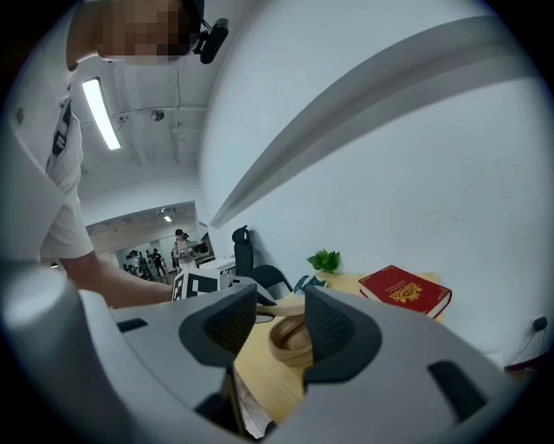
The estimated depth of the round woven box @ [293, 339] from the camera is thirty-two centimetres.
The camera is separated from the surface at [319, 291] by nine centimetres.
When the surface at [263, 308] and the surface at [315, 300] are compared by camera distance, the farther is the surface at [263, 308].
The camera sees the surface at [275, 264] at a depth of one hundred seventeen centimetres.
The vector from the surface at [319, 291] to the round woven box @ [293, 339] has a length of thirty-nine centimetres.
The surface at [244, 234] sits one hundred twenty-nine centimetres from the camera.
